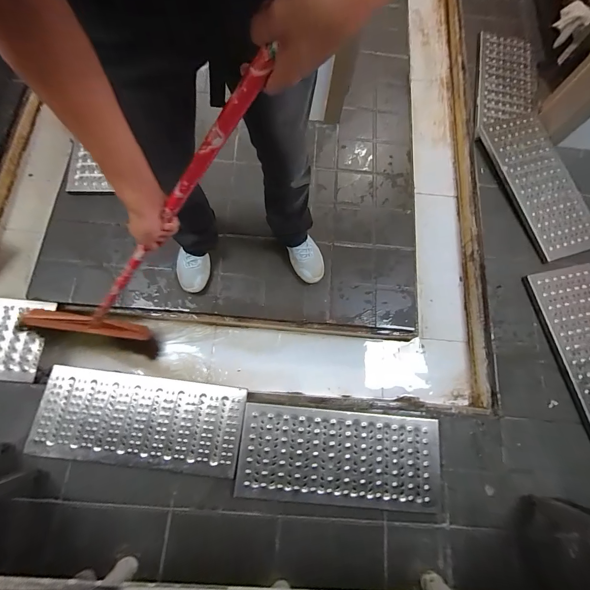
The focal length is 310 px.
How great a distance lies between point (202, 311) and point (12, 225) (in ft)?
2.539

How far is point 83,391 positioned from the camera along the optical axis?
0.891 metres

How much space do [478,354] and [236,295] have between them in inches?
32.49

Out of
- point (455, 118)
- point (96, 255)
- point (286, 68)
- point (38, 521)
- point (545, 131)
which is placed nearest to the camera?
point (286, 68)

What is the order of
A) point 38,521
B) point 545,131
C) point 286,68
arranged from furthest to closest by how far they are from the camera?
point 545,131 > point 38,521 > point 286,68

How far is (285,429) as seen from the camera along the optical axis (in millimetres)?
888

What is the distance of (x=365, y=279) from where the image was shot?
105.5 centimetres

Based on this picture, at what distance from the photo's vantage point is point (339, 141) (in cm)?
119.1

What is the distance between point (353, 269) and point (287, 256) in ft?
0.743

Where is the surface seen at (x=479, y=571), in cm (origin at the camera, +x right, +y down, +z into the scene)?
(46.8, 70.2, 79.4)

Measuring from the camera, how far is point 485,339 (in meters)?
1.026

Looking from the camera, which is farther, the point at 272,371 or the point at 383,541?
the point at 272,371

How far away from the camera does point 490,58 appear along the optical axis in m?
1.313

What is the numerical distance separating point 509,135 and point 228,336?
1287mm

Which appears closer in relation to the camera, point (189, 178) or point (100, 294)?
point (189, 178)

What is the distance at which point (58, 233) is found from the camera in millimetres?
1009

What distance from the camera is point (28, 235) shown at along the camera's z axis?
1129mm

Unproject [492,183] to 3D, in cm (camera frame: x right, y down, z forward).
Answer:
(74.0, -41.7, 116.9)

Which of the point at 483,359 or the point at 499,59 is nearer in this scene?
the point at 483,359

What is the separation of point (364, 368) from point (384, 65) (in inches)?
48.90

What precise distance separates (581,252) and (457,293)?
0.434 meters

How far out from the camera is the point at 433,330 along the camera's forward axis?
3.682 feet

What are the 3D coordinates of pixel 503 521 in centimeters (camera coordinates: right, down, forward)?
(56.3, 61.1, 84.3)
